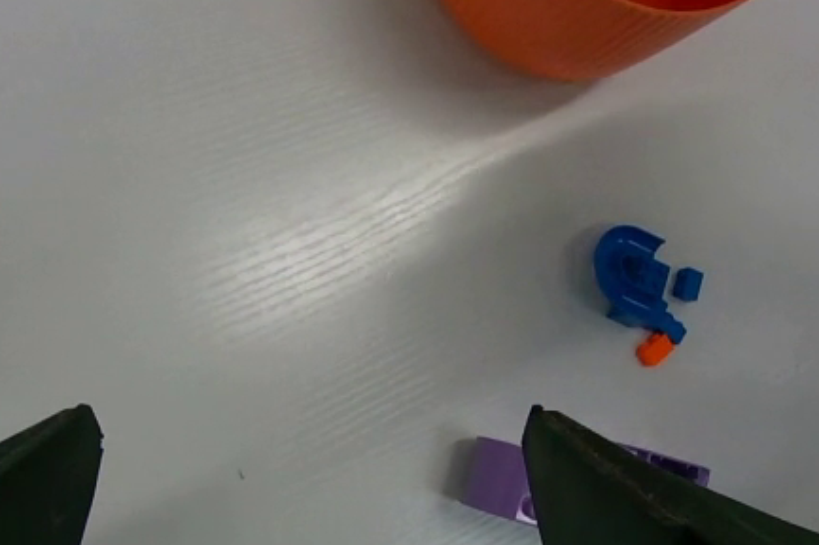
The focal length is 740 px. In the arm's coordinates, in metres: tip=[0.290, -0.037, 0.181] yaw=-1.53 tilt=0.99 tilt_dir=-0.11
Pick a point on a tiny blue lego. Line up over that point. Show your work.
Tiny blue lego: at (689, 279)
Going straight down, the gripper lands at: (229, 420)
Error right in the image ≈ 0.236 m
Error up in the image ≈ 0.071 m
Image right, in the arm's axes = (cos(yaw), sin(yaw)) = (cos(-1.53), sin(-1.53)) = (0.041, -0.999)
Image up, in the arm's axes = (-sin(yaw), cos(yaw)) = (0.999, 0.041)
Move = error right × image right + error up × image up = 0.236 × (0.041, -0.999) + 0.071 × (0.999, 0.041) = (0.081, -0.233) m
Goal = tip + move = (0.290, -0.037) + (0.081, -0.233) = (0.371, -0.270) m
Distance to move = √(0.081² + (-0.233)²) = 0.247 m
Already lined up (within 0.02 m)? 0.247 ≥ 0.02, so no
